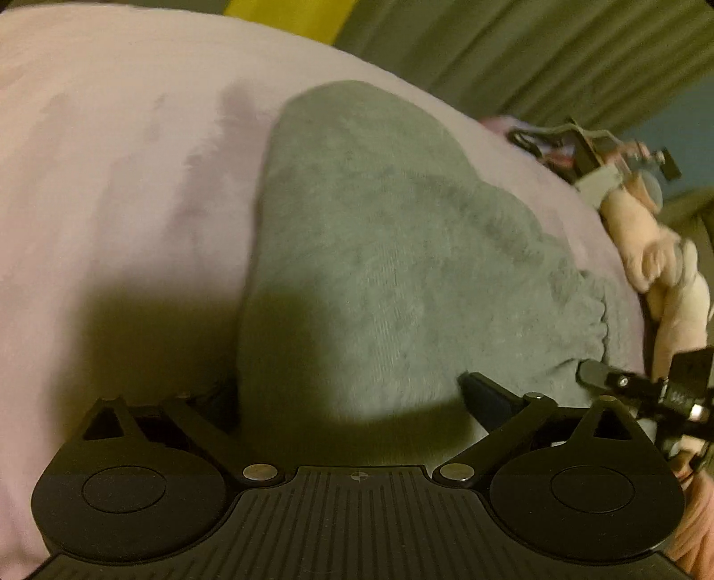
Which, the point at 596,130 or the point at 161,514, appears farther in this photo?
the point at 596,130

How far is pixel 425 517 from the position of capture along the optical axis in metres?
0.049

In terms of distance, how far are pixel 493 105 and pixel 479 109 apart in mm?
66

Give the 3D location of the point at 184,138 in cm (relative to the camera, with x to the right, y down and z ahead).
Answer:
(-9.5, -8.8, 15.0)

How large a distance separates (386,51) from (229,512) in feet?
3.732

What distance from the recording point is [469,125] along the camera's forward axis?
34.6 cm

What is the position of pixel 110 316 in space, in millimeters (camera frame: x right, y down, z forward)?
(-100, 7, 107)

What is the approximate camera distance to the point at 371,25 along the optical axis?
28.68 inches

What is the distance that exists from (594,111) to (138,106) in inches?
66.17

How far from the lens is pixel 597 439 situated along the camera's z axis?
0.061 meters

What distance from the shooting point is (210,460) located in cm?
6.6

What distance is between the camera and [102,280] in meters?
0.109

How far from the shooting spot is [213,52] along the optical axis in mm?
183

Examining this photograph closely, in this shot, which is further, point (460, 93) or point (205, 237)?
point (460, 93)

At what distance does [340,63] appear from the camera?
25.8 cm

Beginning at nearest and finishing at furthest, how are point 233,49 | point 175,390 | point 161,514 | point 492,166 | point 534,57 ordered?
point 161,514 < point 175,390 < point 233,49 < point 492,166 < point 534,57

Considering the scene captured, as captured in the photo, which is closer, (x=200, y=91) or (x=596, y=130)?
(x=200, y=91)

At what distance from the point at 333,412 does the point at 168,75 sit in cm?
22.5

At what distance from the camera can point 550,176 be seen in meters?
0.446

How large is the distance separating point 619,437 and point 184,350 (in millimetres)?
155

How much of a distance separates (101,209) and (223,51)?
0.167m

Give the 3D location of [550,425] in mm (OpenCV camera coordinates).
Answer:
(57, 38, 81)

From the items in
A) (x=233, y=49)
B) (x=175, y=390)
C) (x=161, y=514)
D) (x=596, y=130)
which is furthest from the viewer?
(x=596, y=130)
